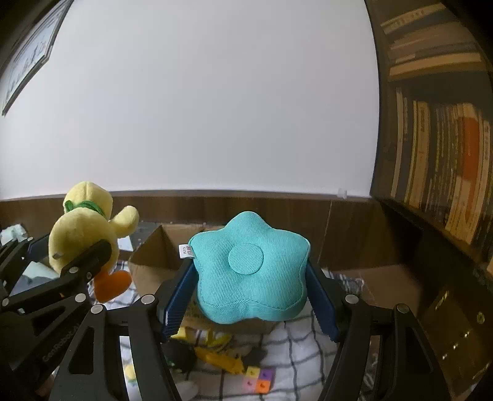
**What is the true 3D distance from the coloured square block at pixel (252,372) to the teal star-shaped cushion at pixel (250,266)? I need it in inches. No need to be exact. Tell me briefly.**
Close to 10 inches.

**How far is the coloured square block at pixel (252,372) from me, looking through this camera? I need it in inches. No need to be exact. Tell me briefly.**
Roughly 8 inches.

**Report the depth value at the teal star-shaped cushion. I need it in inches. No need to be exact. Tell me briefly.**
Roughly 4 inches from the viewpoint.

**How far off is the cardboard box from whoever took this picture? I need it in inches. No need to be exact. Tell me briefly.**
Around 13 inches.

